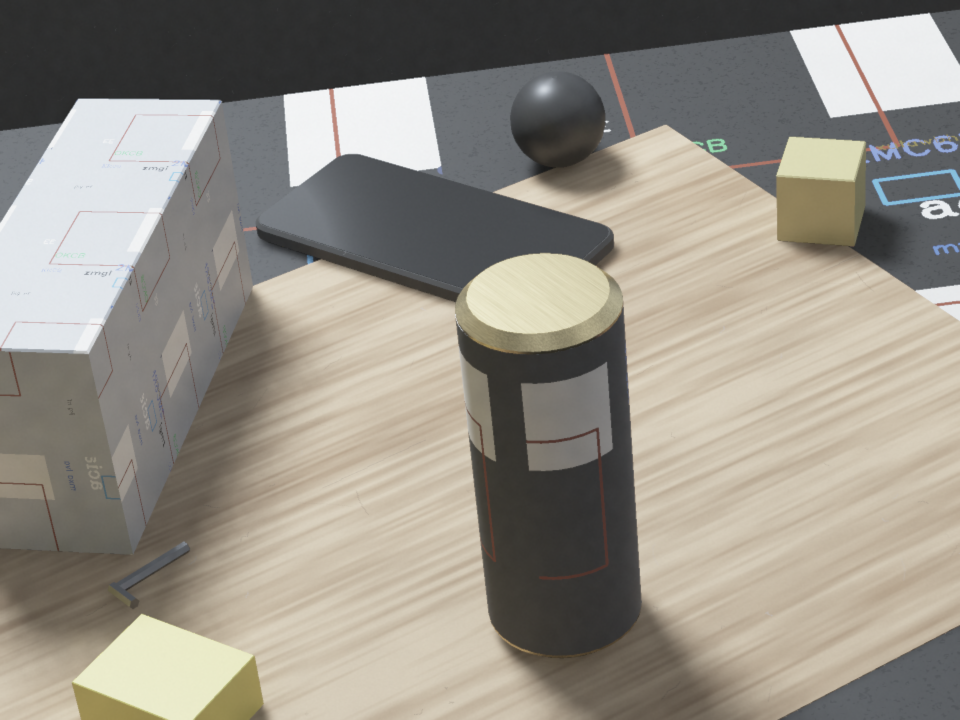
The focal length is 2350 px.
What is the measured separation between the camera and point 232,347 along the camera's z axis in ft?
3.17

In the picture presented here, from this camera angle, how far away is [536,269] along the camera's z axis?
0.75m

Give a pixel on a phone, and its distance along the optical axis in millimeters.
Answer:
(419, 225), 1015 millimeters

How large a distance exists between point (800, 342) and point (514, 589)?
0.690ft

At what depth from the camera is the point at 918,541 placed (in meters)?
0.83

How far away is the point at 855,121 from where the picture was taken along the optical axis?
107.3 cm

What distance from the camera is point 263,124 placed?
1118 millimetres

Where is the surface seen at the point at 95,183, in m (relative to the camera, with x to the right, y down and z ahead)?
(-0.147, -0.068, 0.902)

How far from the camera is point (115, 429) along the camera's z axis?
837 millimetres

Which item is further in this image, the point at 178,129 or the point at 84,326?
the point at 178,129

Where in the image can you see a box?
(113, 317)

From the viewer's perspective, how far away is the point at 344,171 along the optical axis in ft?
3.47

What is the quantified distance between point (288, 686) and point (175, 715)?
2.04 inches

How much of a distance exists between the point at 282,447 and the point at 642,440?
0.455ft

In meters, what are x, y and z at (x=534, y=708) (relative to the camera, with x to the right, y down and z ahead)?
(0.018, 0.115, 0.777)

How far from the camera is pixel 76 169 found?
0.91 meters

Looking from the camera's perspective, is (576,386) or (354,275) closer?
(576,386)

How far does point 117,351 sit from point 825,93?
0.41 metres

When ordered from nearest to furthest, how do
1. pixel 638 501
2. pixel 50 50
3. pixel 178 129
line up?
pixel 638 501, pixel 178 129, pixel 50 50
